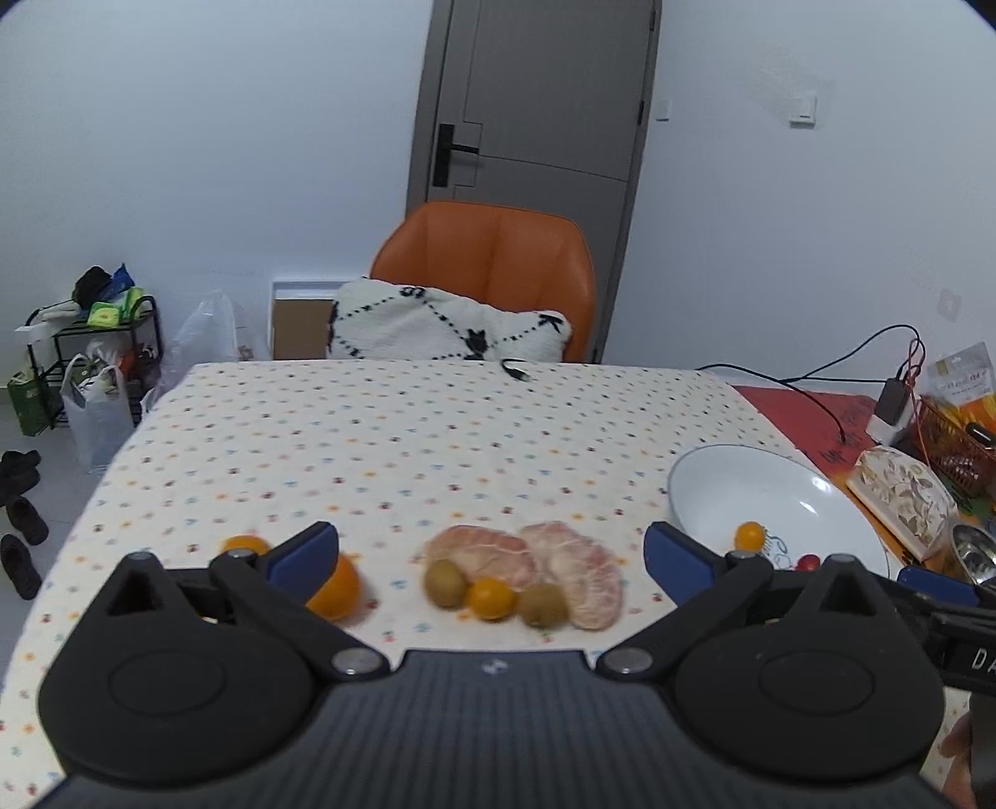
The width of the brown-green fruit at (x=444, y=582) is 2.4 centimeters.
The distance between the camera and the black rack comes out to 134.7 centimeters.
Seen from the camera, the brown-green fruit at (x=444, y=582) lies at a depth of 24.3 centimeters.
